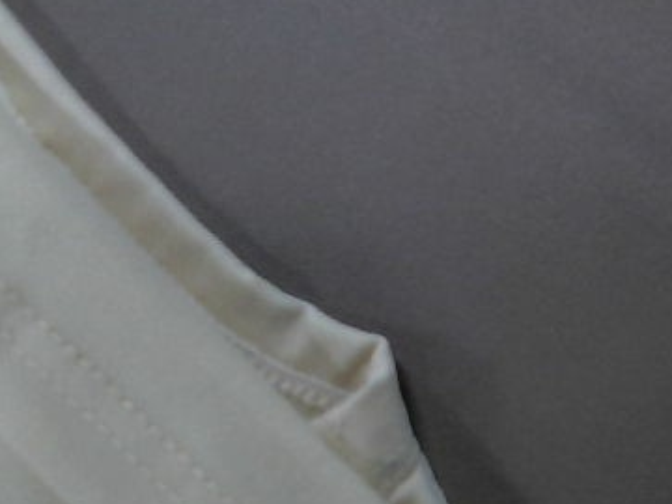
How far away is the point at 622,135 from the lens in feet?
0.489

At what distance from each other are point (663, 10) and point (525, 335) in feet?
0.203

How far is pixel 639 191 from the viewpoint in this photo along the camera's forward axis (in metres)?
0.147

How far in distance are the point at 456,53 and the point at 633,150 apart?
0.119ft

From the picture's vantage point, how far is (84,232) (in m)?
0.160

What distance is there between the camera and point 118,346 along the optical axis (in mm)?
155

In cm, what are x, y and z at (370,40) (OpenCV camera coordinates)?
(0.7, -3.9, 16.1)

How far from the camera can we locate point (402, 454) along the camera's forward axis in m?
0.151

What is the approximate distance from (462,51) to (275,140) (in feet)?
0.124

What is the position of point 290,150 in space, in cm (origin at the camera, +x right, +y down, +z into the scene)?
(-0.8, -1.9, 16.2)

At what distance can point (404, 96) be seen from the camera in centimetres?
15.8

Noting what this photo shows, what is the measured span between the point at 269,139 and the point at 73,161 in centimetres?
3.9

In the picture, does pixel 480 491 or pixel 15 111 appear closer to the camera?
pixel 480 491

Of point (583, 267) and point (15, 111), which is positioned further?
point (15, 111)

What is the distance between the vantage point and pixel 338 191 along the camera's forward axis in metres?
0.160

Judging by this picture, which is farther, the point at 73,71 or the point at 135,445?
the point at 73,71

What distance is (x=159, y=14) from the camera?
0.171m

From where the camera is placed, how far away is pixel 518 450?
148 millimetres

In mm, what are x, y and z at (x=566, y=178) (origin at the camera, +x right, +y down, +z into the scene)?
(41, -13, 151)

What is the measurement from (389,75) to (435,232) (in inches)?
1.18
